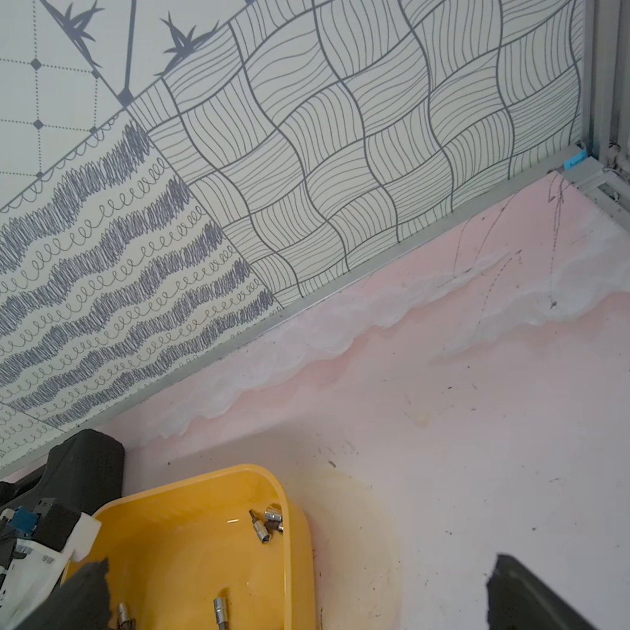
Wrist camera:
[request] In this picture, the shallow yellow plastic storage box seen at (177, 541) is left of the gripper or right?
[reply] left
[request] With 0.1 m more along my pointing direction, would I still be short of the shallow yellow plastic storage box seen at (177, 541)?
[reply] yep
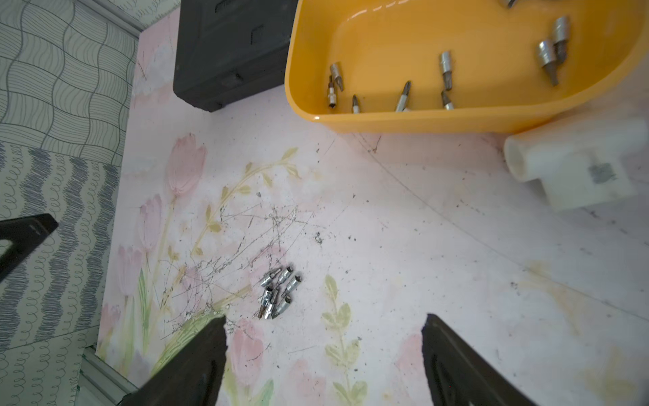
[request] In this picture, the shallow yellow plastic storage box seen at (386, 38) is left of the gripper or right?
[reply] right
[request] With 0.04 m more along my pointing direction, would I still be short of the white fitting seen at (569, 153)?
[reply] yep
